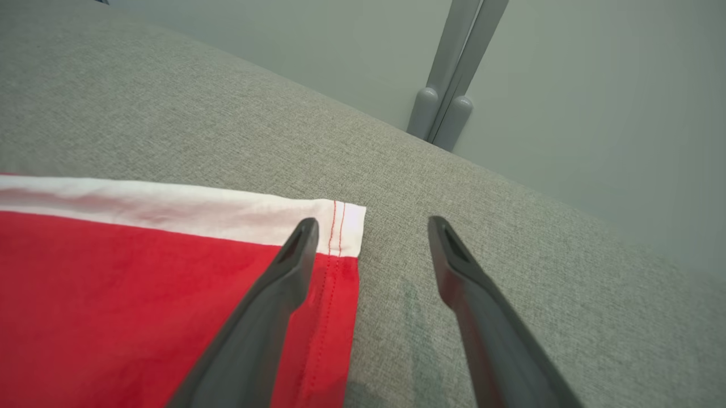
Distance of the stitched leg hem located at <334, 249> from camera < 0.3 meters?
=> Yes.
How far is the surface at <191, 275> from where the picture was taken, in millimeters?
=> 116
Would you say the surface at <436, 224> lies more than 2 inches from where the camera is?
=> Yes.
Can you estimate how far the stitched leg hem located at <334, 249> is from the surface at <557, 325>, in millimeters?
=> 121
